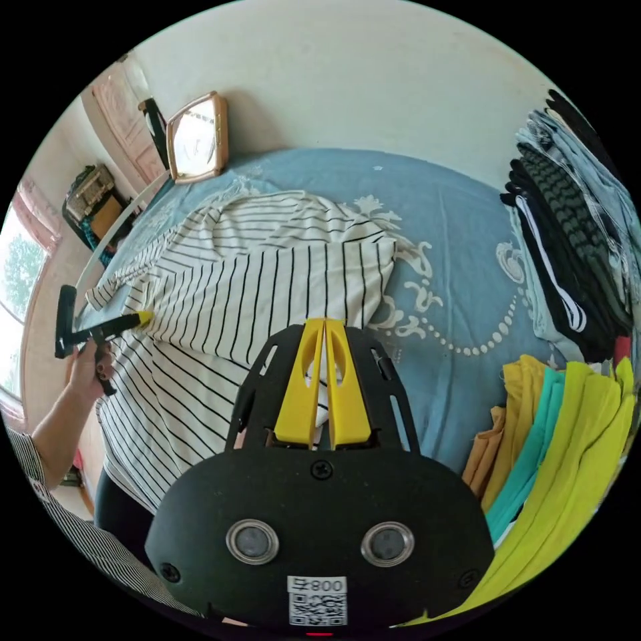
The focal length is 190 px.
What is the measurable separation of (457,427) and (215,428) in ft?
1.045

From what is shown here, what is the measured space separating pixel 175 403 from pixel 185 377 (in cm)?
4.7

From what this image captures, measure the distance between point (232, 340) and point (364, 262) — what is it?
0.763 feet

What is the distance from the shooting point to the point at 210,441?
0.205 m

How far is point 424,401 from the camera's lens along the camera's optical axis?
7.78 inches

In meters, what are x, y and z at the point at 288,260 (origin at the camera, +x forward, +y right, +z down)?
(0.296, -0.056, -0.109)

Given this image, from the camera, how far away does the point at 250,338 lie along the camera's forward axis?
255 millimetres

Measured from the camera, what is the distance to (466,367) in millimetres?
202

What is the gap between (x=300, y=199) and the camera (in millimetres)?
352

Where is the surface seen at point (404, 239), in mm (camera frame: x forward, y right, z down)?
(288, 144, -151)

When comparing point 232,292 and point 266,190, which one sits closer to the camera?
point 232,292

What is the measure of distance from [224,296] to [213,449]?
0.775 feet

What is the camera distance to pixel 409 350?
8.81 inches

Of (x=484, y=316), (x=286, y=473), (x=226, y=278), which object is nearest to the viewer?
(x=286, y=473)

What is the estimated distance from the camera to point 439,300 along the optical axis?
9.56 inches

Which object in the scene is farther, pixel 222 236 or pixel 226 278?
pixel 222 236

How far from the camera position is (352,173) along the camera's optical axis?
15.07 inches

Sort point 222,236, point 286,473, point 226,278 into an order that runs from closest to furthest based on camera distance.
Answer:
point 286,473 < point 226,278 < point 222,236

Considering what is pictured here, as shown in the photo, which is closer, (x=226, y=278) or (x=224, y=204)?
(x=226, y=278)

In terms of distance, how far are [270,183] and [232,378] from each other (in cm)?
49.7

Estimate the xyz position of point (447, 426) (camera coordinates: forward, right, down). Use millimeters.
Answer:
(180, 154, 124)

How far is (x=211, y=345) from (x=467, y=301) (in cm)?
39.7

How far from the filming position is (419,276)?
0.261 metres
